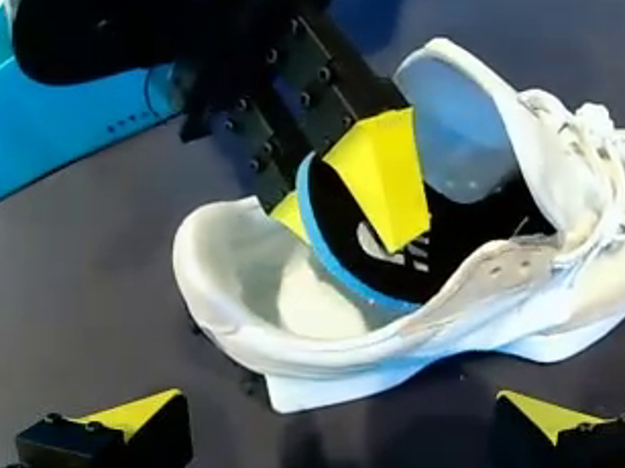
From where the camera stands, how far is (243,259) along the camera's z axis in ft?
0.57

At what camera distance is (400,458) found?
0.20 m

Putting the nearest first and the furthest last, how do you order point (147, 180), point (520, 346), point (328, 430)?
point (520, 346)
point (328, 430)
point (147, 180)

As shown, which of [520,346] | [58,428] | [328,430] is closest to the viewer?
[58,428]

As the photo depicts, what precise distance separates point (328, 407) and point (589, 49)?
365 millimetres

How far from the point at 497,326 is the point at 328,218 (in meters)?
0.09

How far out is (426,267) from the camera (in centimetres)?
14.6

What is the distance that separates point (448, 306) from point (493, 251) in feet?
0.08

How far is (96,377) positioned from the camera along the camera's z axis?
27.2cm

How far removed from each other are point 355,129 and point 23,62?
11.2 cm

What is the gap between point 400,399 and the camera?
0.22 meters

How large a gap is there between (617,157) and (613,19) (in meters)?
0.29

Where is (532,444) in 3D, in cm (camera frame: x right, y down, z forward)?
(4.5, 4.4, 7.3)

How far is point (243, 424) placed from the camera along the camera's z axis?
0.760 ft

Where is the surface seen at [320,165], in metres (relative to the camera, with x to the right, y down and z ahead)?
(0.003, -0.023, 0.142)

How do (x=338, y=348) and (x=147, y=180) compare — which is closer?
(x=338, y=348)

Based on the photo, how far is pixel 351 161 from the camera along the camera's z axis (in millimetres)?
125

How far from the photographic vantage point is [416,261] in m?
0.14

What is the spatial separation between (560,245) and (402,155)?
0.07 metres

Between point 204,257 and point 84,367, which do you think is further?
point 84,367

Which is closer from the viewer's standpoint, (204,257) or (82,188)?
(204,257)

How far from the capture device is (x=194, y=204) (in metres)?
0.32

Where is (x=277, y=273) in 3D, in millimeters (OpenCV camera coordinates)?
(-15, 17, 180)
